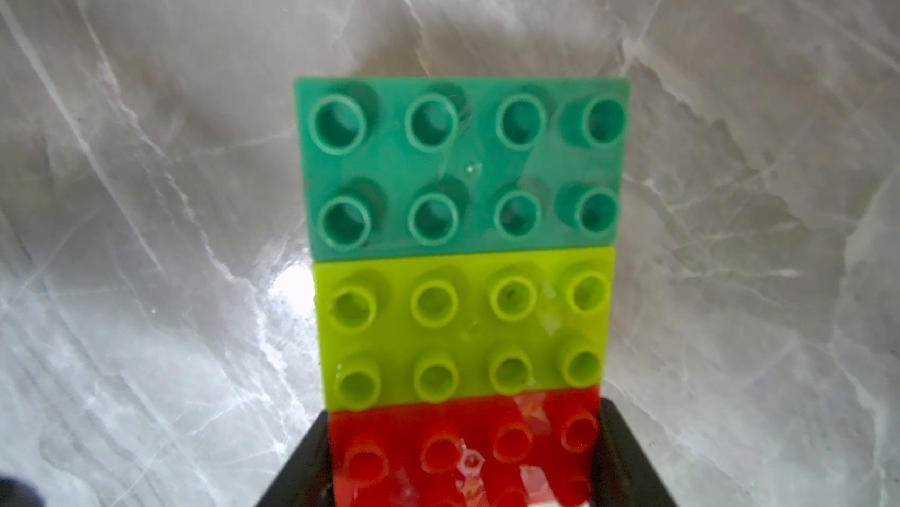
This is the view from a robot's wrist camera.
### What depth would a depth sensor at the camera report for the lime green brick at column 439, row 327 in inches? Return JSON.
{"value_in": 2.9}

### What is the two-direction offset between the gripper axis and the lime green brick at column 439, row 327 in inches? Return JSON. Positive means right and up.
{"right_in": 0.0, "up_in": 1.5}

